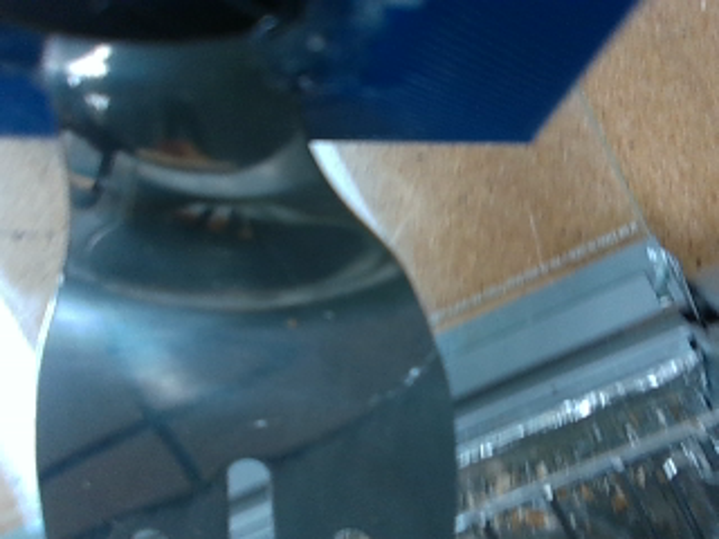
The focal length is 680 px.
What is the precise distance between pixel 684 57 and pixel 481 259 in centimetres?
10.9

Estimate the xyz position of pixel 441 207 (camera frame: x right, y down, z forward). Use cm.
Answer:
(3.0, -2.4, 28.5)

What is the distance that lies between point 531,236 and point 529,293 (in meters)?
0.065

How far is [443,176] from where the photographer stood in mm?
281

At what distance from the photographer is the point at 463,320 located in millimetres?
231

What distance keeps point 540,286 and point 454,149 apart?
0.079m

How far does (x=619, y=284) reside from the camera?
22.0cm

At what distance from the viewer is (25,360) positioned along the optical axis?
0.318 metres

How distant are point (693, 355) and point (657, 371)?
0.012 meters

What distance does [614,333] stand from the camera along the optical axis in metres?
0.219

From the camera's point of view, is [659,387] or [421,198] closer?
[659,387]

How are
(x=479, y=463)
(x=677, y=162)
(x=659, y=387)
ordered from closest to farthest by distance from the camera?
(x=659, y=387) < (x=479, y=463) < (x=677, y=162)

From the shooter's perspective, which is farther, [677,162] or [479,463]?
[677,162]

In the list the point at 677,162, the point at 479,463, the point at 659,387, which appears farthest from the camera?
the point at 677,162

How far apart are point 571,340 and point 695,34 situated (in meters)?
0.132

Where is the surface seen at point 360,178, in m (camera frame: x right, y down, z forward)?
(-0.004, -0.036, 0.284)

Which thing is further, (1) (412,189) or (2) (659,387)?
(1) (412,189)

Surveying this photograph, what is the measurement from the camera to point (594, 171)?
0.277 m

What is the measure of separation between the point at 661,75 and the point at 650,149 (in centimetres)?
2.8

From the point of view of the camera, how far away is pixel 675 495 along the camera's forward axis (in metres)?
0.239

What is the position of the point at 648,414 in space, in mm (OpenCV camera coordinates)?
(86, 46, 214)

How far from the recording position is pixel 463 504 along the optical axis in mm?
242

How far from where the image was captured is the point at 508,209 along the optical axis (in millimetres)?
283
